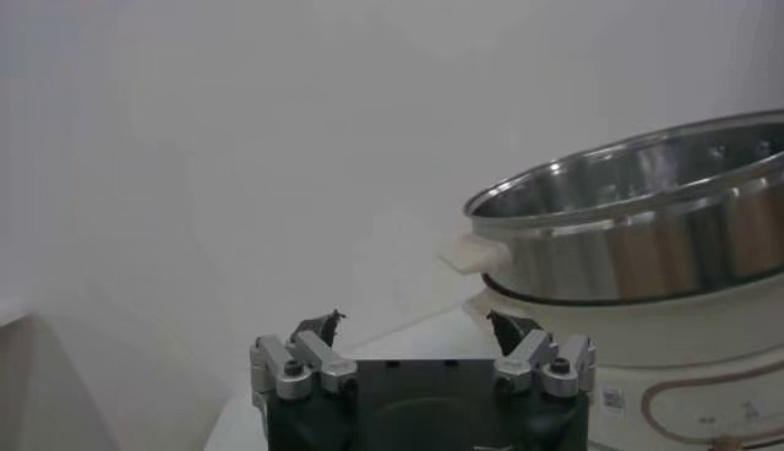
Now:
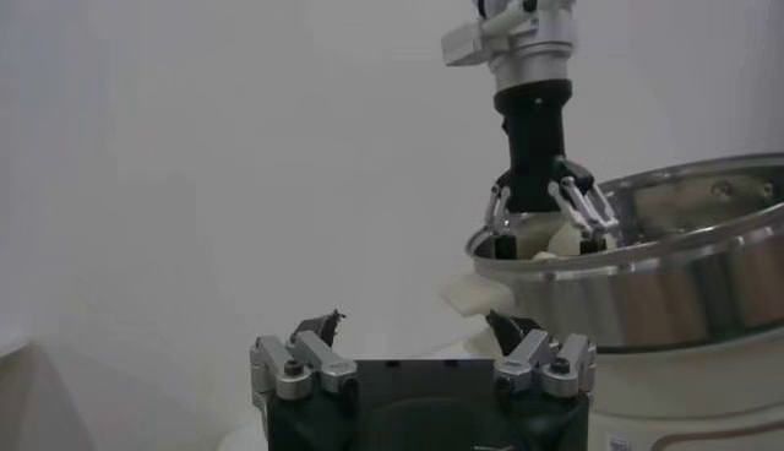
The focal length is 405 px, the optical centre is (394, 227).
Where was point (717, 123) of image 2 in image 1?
[715, 86]
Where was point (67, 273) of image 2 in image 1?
[63, 245]
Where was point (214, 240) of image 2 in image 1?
[210, 210]
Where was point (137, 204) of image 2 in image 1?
[131, 173]
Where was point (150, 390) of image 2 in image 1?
[152, 358]
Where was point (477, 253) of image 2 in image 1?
[475, 213]
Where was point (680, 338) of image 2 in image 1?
[674, 289]
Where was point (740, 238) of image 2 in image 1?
[735, 190]
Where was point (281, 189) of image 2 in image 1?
[276, 157]
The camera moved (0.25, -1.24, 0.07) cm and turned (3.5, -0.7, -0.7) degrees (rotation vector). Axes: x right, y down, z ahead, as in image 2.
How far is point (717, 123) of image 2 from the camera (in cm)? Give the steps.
Match in image 1: (715, 86)
Lens distortion: small
With the camera's turn undone = (715, 86) rotated by (-3.5, 0.7, 0.7) degrees = (718, 116)
Shift in y = 116 - 123 = -7 px, too small to triangulate
Estimated depth ~ 73.1 cm
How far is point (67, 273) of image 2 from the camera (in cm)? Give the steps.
Match in image 1: (63, 245)
Lens distortion: small
With the camera's turn undone = (63, 245) rotated by (-3.5, 0.7, 0.7) degrees = (69, 266)
Shift in y = 266 - 273 = -7 px, too small to triangulate
Estimated depth ~ 61.4 cm
